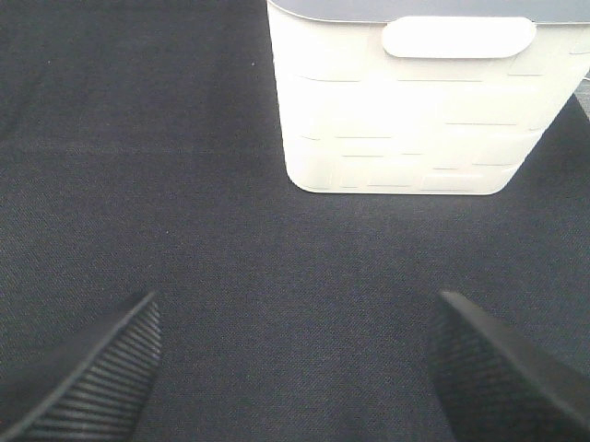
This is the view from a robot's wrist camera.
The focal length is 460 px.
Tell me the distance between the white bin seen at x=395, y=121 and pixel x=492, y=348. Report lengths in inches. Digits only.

10.5

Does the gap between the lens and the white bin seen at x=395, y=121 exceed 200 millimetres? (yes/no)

yes

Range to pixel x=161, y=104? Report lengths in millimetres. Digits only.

487

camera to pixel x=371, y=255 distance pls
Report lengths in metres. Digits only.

0.377

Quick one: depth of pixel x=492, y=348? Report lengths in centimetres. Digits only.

8.7

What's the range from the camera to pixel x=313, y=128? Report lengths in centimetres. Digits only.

34.7

